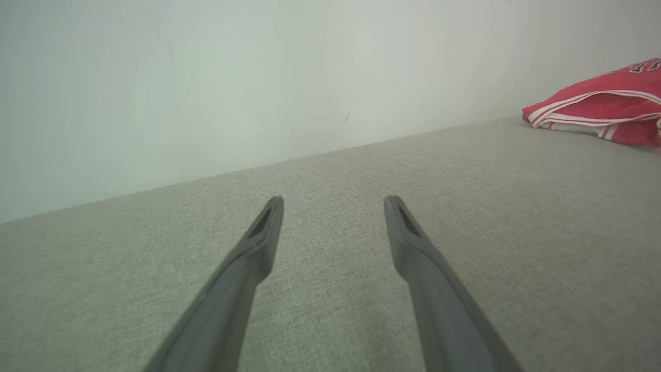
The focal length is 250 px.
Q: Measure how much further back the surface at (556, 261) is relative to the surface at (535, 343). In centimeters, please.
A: 3.7 cm
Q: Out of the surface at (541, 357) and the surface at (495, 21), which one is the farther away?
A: the surface at (495, 21)
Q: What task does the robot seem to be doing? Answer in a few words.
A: Possibly handling a piece of cloth
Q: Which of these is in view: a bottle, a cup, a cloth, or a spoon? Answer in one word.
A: Cloth
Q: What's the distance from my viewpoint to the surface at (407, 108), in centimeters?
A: 55.3 cm
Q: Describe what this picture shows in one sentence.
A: Two dark gripper fingers point out over an empty grey surface, with a pale wall behind and a red cloth with white stripes at the right edge.
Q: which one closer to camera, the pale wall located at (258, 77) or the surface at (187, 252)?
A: the surface at (187, 252)
